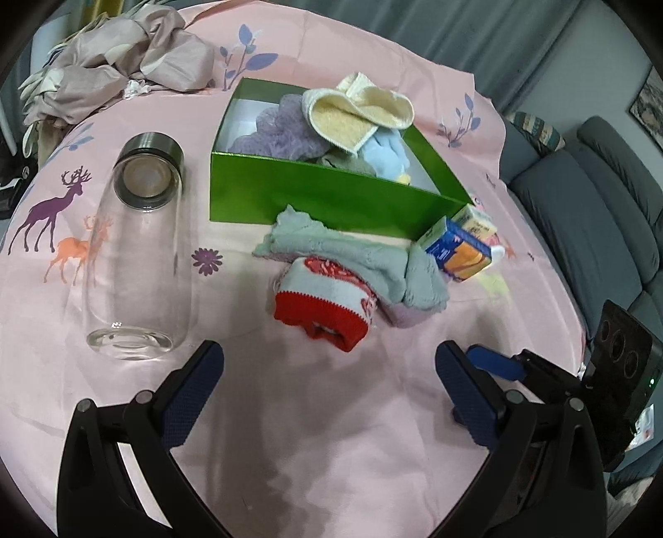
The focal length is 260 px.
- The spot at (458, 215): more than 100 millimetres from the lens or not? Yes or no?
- Yes
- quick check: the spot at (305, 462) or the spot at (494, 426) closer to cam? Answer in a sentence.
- Looking at the spot at (305, 462) and the spot at (494, 426), the camera sits closer to the spot at (494, 426).
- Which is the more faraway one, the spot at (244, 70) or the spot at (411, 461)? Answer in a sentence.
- Of the pair the spot at (244, 70) and the spot at (411, 461), the one farther out is the spot at (244, 70).
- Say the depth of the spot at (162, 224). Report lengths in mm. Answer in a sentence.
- Looking through the camera, the spot at (162, 224) is about 172 millimetres away.
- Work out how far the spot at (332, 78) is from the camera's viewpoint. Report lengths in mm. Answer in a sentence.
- The spot at (332, 78) appears at a camera distance of 417 millimetres.
